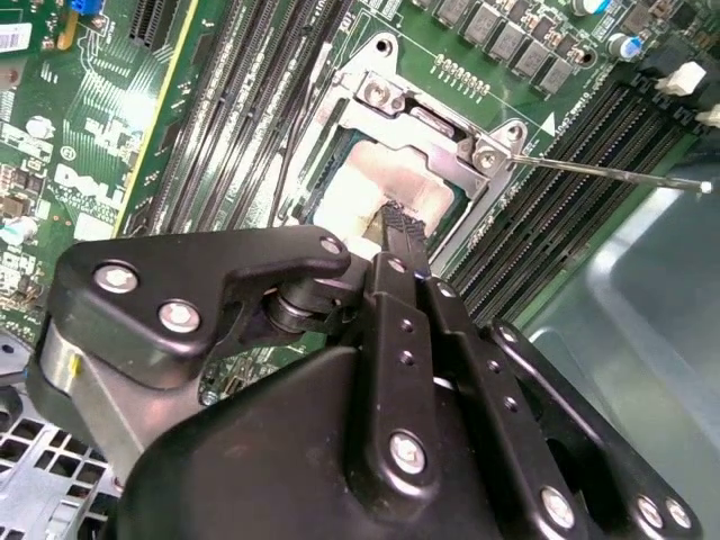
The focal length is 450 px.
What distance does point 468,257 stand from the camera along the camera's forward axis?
0.609ft

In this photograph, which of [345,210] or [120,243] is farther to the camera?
[345,210]

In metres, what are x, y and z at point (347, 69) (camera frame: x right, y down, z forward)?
(-0.004, -0.066, 0.149)

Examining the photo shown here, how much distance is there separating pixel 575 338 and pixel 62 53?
0.214 meters

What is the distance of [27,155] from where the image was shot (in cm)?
16.2

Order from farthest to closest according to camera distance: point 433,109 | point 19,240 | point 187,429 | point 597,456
1. point 19,240
2. point 433,109
3. point 597,456
4. point 187,429

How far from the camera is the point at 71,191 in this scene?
170 millimetres

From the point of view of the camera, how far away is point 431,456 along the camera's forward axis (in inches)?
2.53

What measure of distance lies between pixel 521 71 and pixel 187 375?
13.8cm

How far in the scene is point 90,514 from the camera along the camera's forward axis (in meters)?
0.221

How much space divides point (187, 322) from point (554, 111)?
0.478 feet

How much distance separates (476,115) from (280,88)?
6.9 centimetres

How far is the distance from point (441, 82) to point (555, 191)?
0.061 m

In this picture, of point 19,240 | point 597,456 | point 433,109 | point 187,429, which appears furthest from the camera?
point 19,240

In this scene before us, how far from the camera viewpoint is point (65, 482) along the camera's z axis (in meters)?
0.228

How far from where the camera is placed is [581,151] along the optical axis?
0.542 feet

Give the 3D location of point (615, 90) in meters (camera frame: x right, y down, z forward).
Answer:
(0.088, -0.061, 0.151)

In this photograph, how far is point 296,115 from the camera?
0.511 ft

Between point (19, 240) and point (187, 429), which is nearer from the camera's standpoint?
point (187, 429)

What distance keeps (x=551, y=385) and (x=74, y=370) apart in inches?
3.88

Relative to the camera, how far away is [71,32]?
0.447 ft

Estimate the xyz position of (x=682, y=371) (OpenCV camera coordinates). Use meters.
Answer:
(0.101, 0.033, 0.138)

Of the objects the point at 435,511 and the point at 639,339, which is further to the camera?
the point at 639,339
